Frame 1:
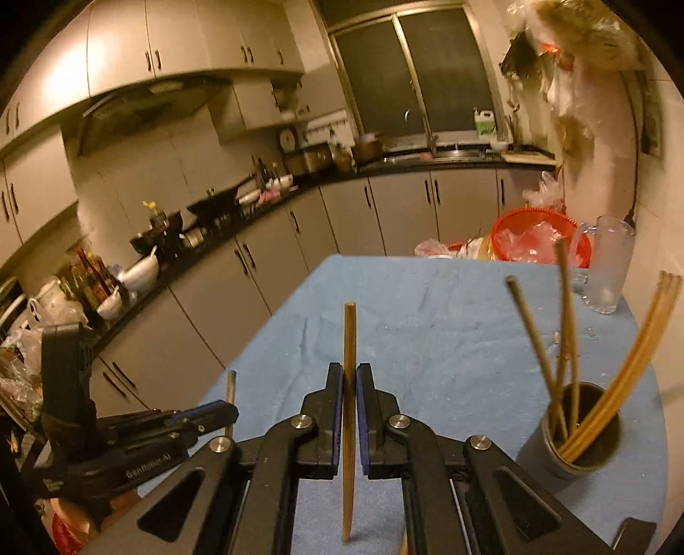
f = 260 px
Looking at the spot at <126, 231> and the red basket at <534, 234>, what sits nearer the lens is the red basket at <534, 234>.
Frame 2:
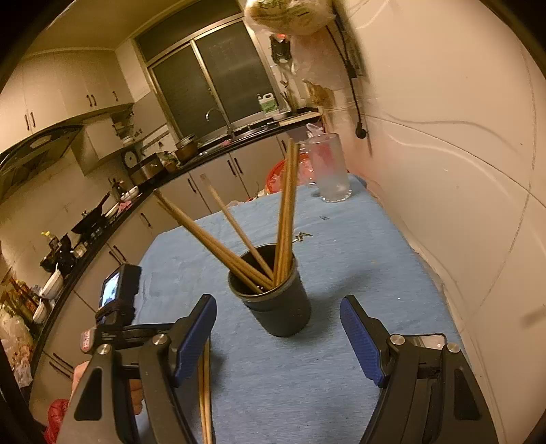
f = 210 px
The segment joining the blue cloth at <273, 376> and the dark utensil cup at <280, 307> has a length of 3.7 inches.
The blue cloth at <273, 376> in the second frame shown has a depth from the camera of 8.6 inches.
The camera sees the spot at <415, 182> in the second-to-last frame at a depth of 51.2 inches.
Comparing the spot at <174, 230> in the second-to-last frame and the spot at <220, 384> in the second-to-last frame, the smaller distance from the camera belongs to the spot at <220, 384> in the second-to-last frame.
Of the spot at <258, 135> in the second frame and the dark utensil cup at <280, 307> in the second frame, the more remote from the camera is the spot at <258, 135> in the second frame.
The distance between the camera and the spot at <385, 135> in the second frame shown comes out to 17.6 inches.
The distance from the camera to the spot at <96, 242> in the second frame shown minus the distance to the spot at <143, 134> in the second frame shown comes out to -30.0 inches.
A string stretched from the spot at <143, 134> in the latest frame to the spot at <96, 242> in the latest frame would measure 55.8 inches.
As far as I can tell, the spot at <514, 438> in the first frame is 8.4 inches from the camera.
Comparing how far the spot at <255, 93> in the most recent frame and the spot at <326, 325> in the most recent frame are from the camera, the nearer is the spot at <326, 325> in the most recent frame.
